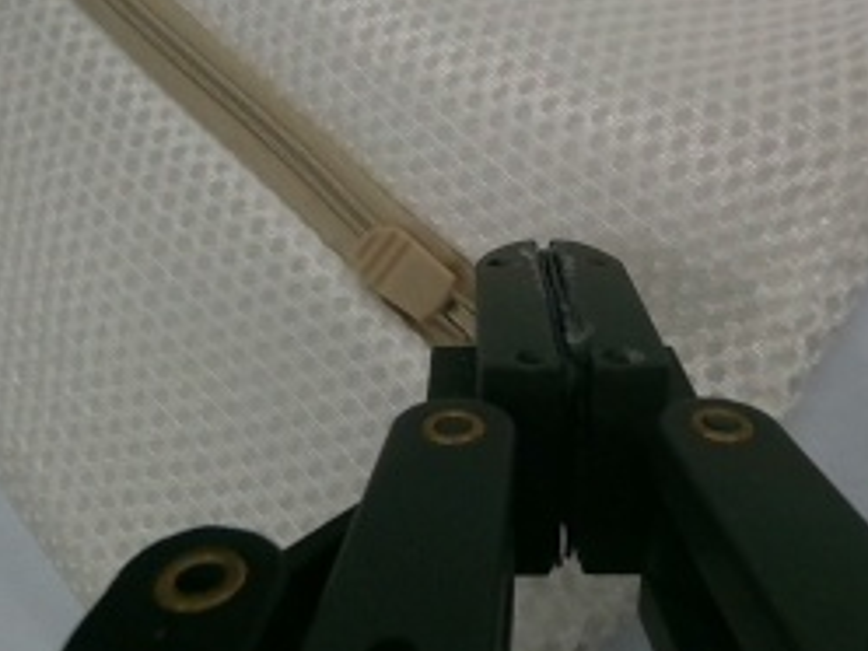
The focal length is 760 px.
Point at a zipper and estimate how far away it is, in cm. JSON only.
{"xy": [180, 75], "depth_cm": 13.9}
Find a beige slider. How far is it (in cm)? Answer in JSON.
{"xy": [404, 271], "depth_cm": 10.9}
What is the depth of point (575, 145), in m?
0.109
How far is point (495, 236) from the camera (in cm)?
11.2
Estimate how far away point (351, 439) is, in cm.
10.5
